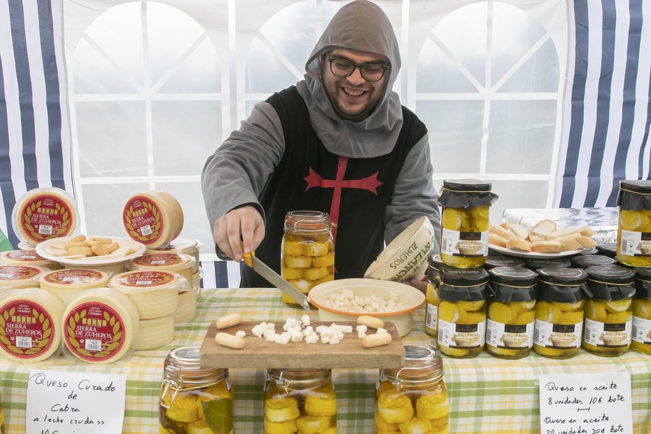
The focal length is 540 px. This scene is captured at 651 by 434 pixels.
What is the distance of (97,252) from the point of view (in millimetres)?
1529

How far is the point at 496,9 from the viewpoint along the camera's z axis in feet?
11.5

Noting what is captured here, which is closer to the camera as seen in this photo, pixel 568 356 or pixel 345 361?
pixel 345 361

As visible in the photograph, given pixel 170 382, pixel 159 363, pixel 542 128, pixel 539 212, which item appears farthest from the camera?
pixel 542 128

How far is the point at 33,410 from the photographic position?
47.8 inches

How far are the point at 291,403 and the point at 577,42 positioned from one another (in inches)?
130

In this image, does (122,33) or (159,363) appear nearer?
(159,363)

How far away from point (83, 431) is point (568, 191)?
11.1 feet

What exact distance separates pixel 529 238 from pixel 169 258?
41.7 inches

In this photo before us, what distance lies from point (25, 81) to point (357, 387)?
3001mm

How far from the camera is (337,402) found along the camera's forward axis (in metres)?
1.23

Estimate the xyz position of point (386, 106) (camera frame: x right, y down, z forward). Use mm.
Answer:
(247, -445, 2150)

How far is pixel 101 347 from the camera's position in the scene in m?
1.26

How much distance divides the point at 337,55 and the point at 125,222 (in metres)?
0.97

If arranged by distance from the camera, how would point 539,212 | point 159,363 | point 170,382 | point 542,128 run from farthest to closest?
point 542,128
point 539,212
point 159,363
point 170,382

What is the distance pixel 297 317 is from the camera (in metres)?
1.56

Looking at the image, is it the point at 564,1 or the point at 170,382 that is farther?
the point at 564,1

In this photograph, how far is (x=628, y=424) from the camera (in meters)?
1.25

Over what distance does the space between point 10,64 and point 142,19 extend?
2.69 feet

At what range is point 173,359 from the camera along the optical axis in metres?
1.09

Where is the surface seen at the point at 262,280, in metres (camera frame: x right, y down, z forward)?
(-0.27, 0.27, 2.29)

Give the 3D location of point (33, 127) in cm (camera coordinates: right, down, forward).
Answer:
(-180, -55, 330)

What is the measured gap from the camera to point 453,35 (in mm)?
3498
